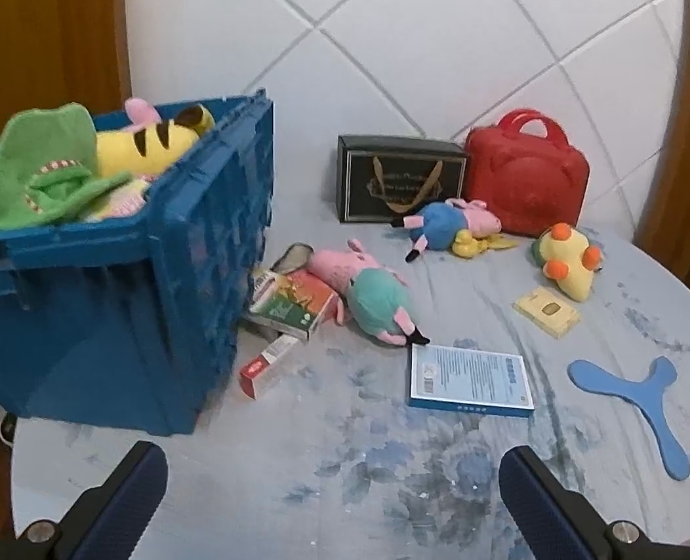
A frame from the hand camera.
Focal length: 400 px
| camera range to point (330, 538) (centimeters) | 34 |
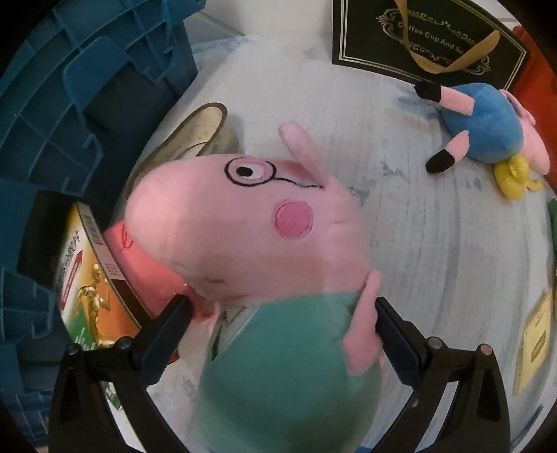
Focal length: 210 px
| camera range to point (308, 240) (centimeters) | 9 |
